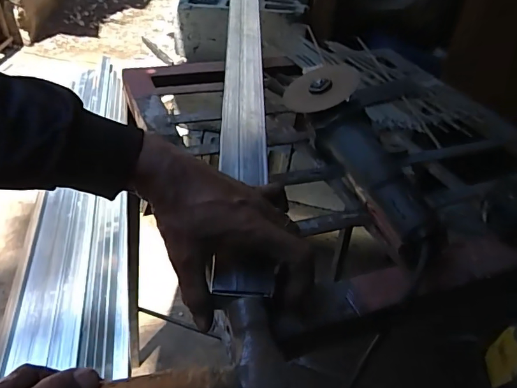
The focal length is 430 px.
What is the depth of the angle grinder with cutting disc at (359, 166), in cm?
47.5
